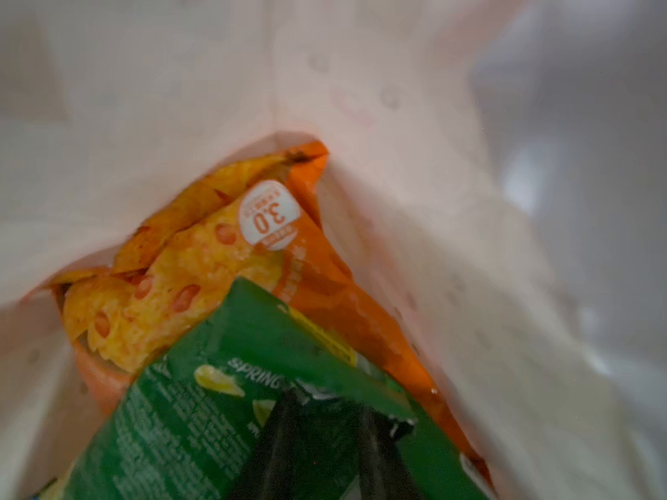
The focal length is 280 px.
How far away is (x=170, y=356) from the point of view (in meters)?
0.10

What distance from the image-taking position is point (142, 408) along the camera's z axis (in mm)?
92

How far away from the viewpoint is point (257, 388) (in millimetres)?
93

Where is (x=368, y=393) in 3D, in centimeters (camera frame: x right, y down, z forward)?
(1.2, 4.6, 9.7)

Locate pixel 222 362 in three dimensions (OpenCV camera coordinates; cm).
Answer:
(-3.7, 3.5, 9.2)

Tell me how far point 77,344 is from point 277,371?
100 mm

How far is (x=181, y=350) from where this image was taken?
9.9 centimetres

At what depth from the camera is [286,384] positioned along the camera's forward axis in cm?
9.3

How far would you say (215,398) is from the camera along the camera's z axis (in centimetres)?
9.2

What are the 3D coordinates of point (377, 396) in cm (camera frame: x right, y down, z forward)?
(1.5, 4.8, 9.9)

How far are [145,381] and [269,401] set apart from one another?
0.04m

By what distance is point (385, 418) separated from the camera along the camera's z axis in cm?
8.3

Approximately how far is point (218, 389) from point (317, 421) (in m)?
0.03

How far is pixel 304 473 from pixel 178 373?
2.04 inches

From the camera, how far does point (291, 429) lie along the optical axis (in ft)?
0.27

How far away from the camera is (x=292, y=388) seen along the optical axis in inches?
3.66

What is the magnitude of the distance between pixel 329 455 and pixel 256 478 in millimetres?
36
